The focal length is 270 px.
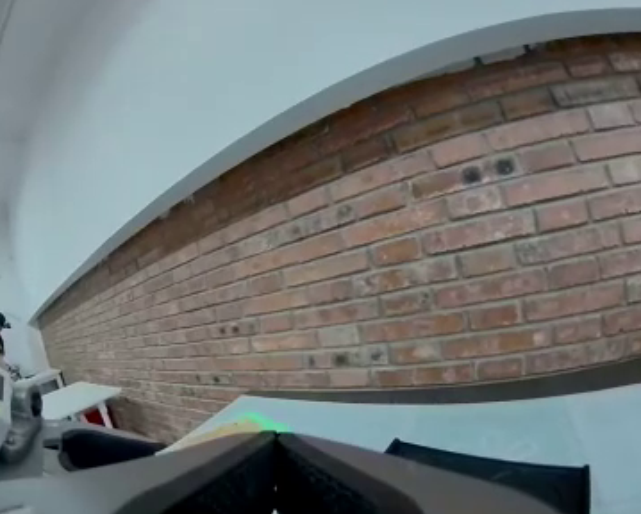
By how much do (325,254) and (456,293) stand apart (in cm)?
31.1

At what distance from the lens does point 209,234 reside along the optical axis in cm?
82.8

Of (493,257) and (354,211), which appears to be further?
(354,211)

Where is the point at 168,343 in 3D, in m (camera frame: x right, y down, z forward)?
(-0.635, 0.353, 0.972)

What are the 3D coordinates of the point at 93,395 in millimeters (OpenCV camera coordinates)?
(-1183, 696, 983)

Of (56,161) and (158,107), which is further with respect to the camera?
(56,161)

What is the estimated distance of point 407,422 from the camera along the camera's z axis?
1.511 feet

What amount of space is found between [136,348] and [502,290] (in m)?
1.478

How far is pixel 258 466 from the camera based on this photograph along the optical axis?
0.248 feet

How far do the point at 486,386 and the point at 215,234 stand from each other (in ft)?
2.764

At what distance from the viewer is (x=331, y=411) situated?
565mm

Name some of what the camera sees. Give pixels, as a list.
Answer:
- open box (541,488)

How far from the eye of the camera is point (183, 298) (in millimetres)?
908

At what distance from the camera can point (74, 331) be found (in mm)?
1559

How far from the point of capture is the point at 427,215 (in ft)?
1.886

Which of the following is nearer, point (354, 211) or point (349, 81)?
point (349, 81)

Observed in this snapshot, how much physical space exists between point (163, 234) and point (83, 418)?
1.059 m

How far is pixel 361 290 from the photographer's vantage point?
64.0 centimetres
